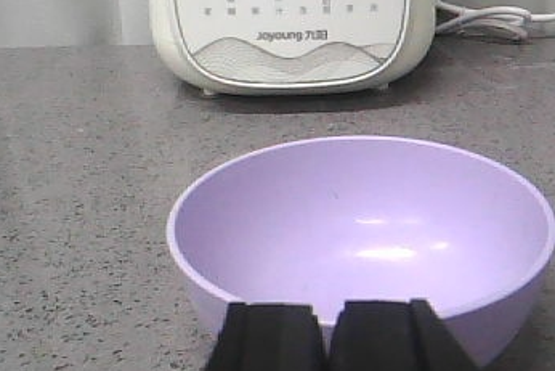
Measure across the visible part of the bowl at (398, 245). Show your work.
Physical size: about 12.7 cm
Opposite edges: (169, 218), (547, 263)
Size in pixels = sqrt((547 - 169)^2 + (263 - 218)^2) = 381 px
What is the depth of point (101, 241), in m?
0.382
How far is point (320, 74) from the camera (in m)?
0.512
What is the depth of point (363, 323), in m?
0.105
